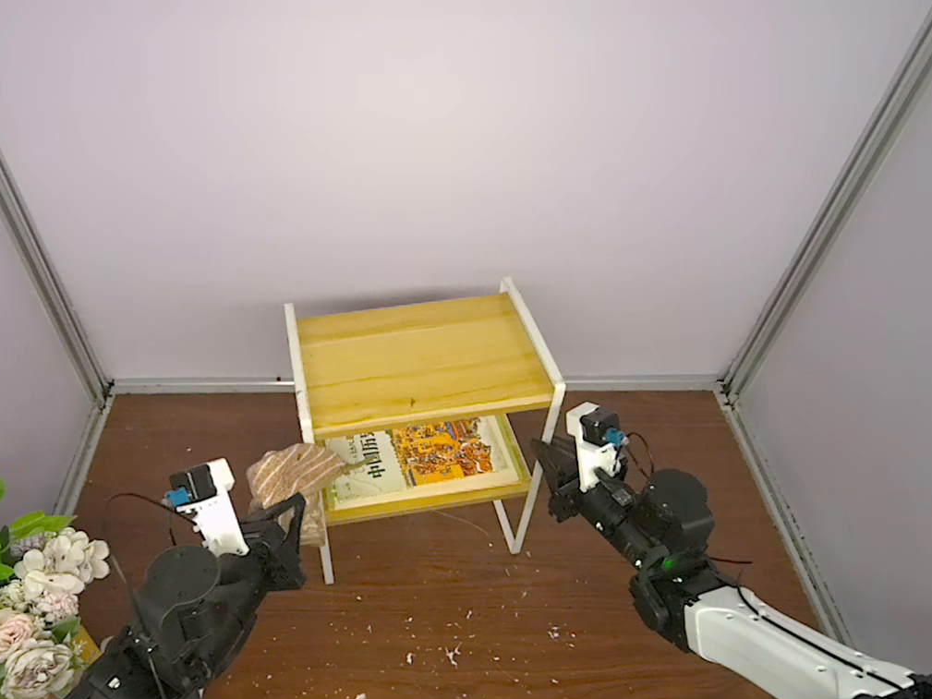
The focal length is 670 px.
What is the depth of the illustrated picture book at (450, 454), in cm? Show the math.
Edges: (396, 458), (503, 449)
Actual size ≈ 14.8 cm
Size in pixels = √((503 − 396)² + (458 − 449)²) = 107 px
Distance = focal length × actual size ÷ size in pixels = 670 × 14.8 ÷ 107 = 92.7 cm
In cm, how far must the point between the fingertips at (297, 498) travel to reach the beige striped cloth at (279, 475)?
4.0
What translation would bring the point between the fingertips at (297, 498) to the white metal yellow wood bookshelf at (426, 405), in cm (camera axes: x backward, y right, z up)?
-4.8, 13.9, 10.0
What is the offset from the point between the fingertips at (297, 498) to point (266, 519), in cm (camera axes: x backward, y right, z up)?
6.6, -2.2, -1.5
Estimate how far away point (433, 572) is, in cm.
99.6
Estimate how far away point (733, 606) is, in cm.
60.0
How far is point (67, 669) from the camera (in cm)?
63.1
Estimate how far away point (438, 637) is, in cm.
93.0
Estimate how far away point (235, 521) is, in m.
0.613
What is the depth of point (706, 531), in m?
0.633
